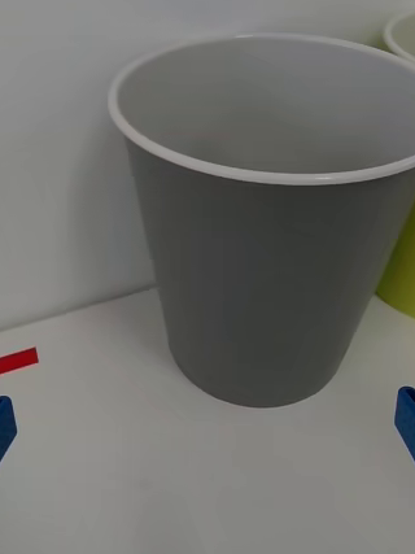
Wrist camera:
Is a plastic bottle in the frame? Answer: No
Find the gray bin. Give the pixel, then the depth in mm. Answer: column 276, row 248, 277 millimetres
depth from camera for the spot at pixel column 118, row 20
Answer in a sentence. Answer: The spot at pixel column 118, row 20 sits about 345 millimetres away.
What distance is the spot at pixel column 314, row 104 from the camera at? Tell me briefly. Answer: Close to 395 millimetres.
